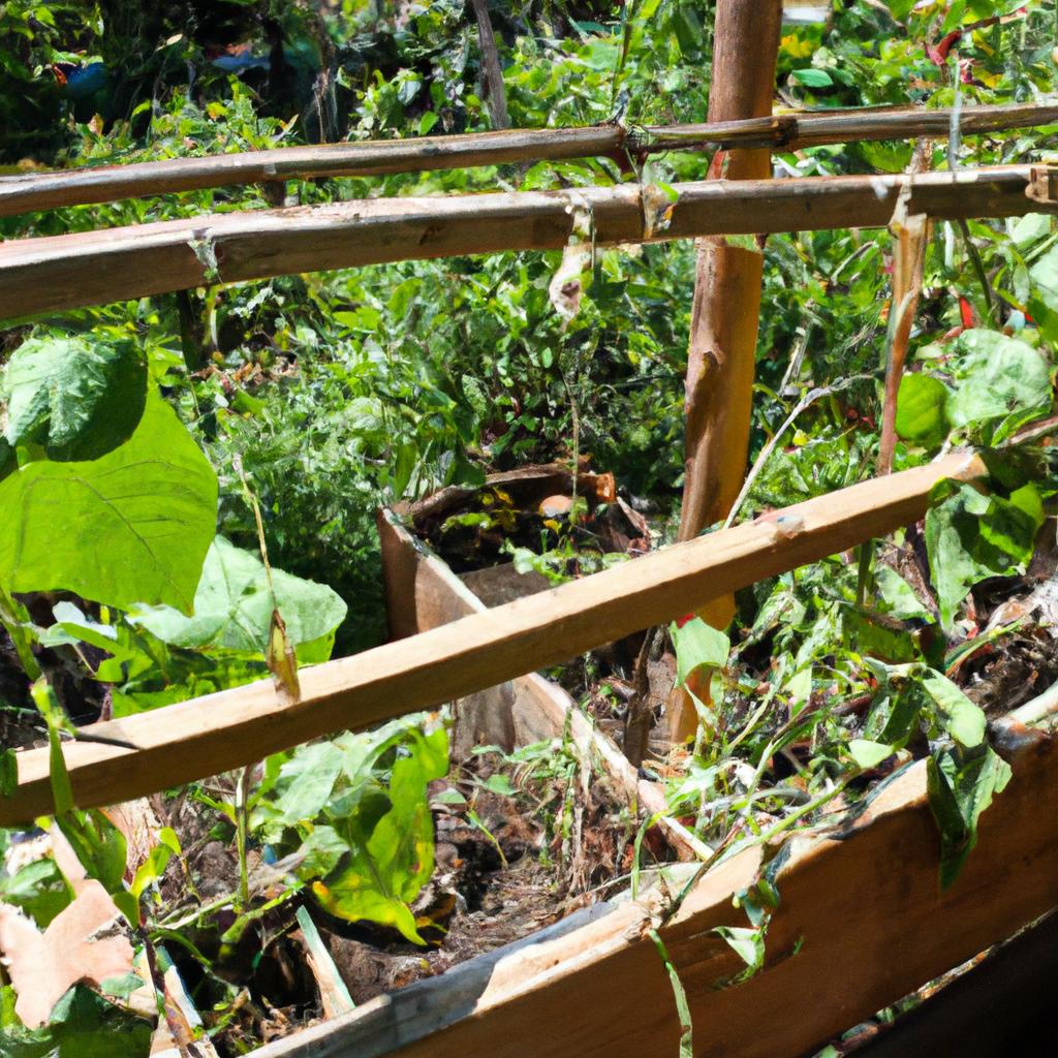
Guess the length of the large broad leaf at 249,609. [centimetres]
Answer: Somewhere around 22.0 centimetres.
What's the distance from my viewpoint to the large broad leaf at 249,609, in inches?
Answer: Close to 71.4 inches.
